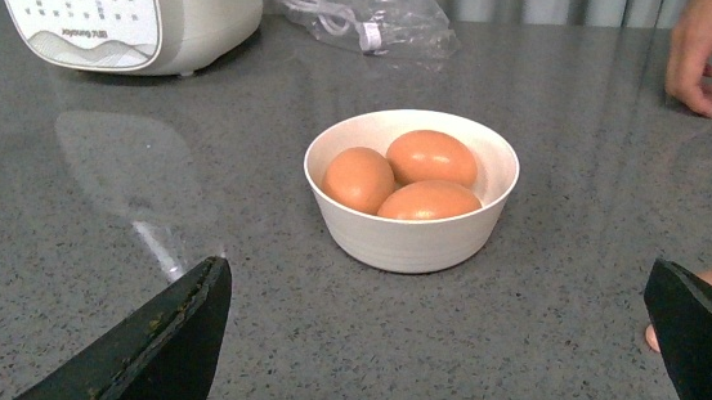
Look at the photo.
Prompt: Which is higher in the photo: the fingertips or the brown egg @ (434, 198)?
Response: The brown egg @ (434, 198) is higher in the photo.

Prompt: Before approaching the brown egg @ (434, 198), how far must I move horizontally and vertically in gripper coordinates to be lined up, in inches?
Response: The in-plane displacement from the gripper axis to the brown egg @ (434, 198) amounts to 0.6 in right and 3.0 in down.

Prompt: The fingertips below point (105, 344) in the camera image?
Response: No.

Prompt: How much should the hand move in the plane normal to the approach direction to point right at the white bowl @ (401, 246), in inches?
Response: Move the gripper 0.1 in left and 3.6 in down.

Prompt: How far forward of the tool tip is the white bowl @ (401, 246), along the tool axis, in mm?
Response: About 120 mm along the axis.

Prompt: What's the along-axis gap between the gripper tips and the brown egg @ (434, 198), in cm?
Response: The brown egg @ (434, 198) is 13.8 cm ahead.

